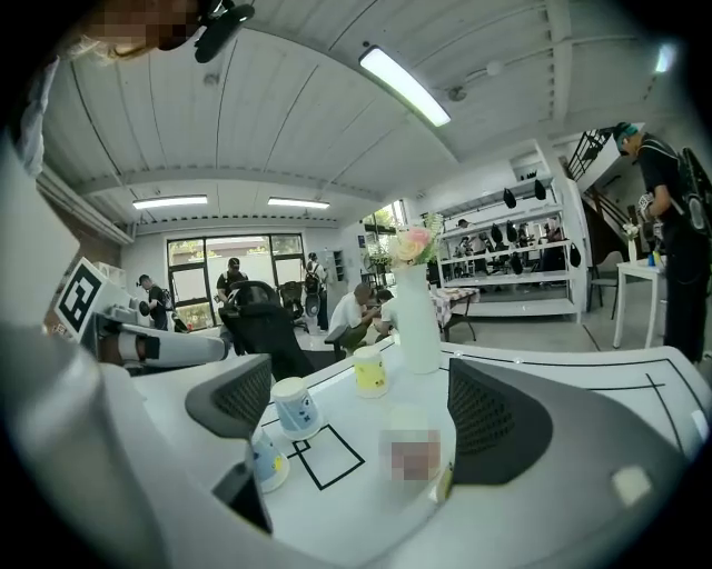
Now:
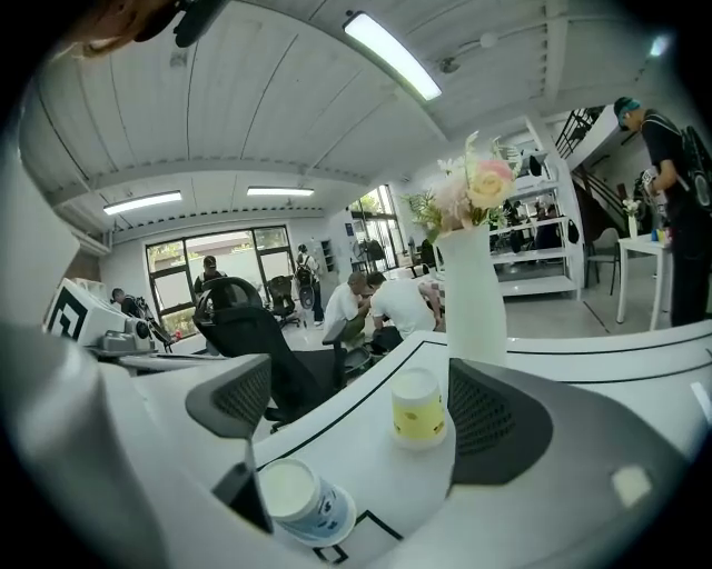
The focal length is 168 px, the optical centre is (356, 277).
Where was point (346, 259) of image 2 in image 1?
[356, 270]
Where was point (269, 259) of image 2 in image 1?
[283, 264]
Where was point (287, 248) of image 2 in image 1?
[301, 255]
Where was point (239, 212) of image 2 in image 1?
[259, 218]
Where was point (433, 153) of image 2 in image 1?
[445, 173]
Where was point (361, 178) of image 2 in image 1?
[374, 194]
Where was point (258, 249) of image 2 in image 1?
[273, 254]
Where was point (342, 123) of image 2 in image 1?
[358, 144]
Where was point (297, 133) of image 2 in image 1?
[317, 152]
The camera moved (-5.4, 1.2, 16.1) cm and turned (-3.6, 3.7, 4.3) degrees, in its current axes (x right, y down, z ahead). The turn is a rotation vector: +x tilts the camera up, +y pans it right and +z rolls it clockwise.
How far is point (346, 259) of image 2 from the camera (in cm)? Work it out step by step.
In image 1: (356, 270)
Lens distortion: small
With the camera's turn undone = (356, 270) rotated by (3.6, -3.7, -4.3) degrees = (344, 260)
Parallax in x = 344 - 346 = -2 px, too small to triangulate
Depth ≈ 519.8 cm
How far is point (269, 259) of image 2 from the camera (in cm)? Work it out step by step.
In image 1: (283, 264)
Lens distortion: small
With the camera's turn undone = (283, 264) rotated by (3.6, -3.7, -4.3) degrees = (268, 259)
Parallax in x = 268 - 269 = -1 px, too small to triangulate
Depth ≈ 420.7 cm
